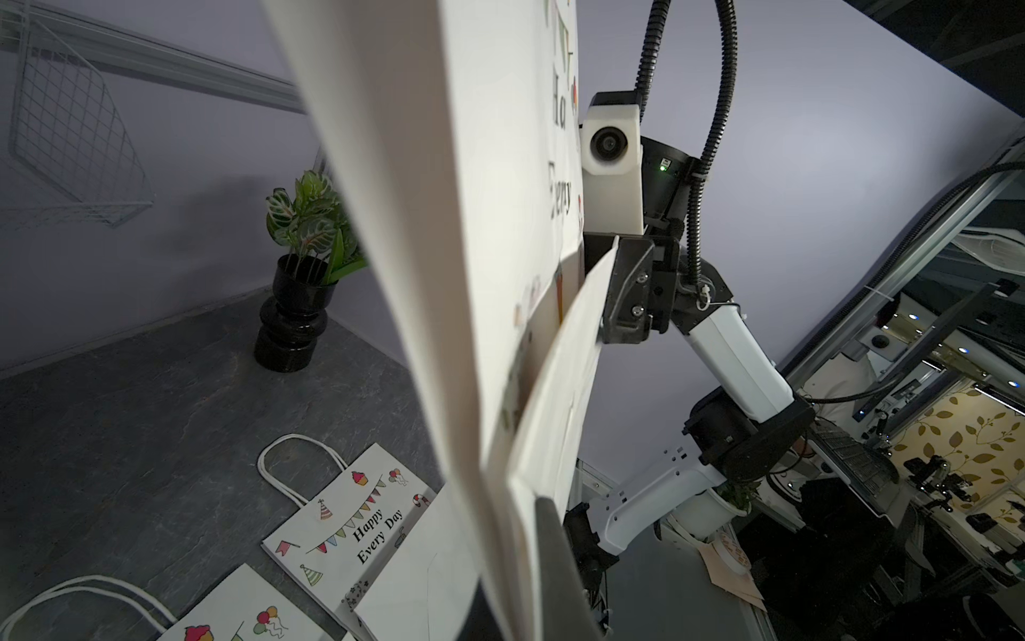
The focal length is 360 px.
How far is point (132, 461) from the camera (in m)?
0.432
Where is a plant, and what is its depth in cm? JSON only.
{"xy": [307, 223], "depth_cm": 56.9}
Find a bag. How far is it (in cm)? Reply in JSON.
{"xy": [332, 546], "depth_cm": 46.9}
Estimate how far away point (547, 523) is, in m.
0.083
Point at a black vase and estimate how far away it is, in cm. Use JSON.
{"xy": [293, 314], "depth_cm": 60.0}
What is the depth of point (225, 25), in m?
0.471
